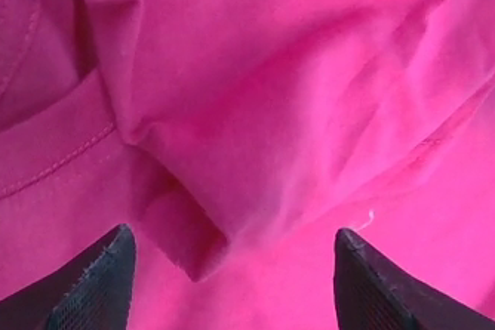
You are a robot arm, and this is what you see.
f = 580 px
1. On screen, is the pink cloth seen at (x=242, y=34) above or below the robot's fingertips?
above
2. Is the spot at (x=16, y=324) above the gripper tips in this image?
no
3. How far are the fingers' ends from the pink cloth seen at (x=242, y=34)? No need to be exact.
7 centimeters
